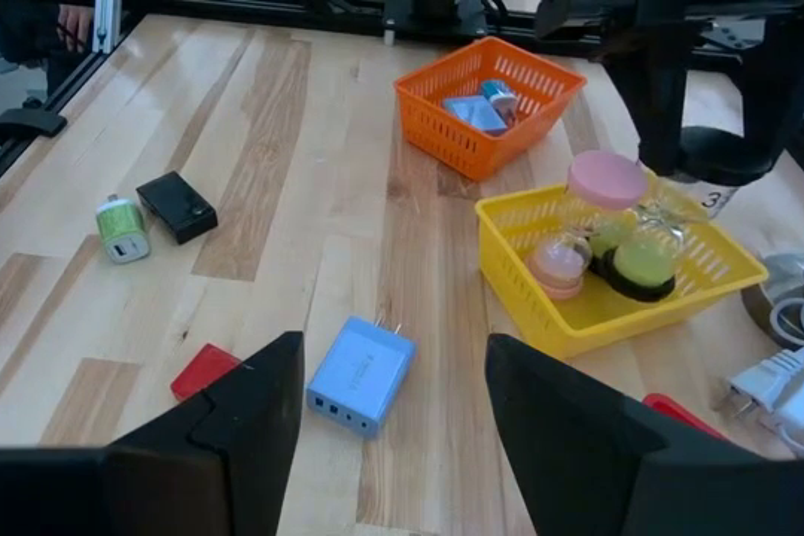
<question>Drawing a vertical divider line midway between the black lid located at (722, 158) and the red block located at (212, 364), which side of it is the red block located at (212, 364) on, left or right?</question>
<answer>Left</answer>
<question>From the camera's view, the space between the pink lid located at (606, 177) and the red block located at (212, 364) lies on which side of the pink lid located at (606, 177), right or left?</question>
<answer>Left</answer>
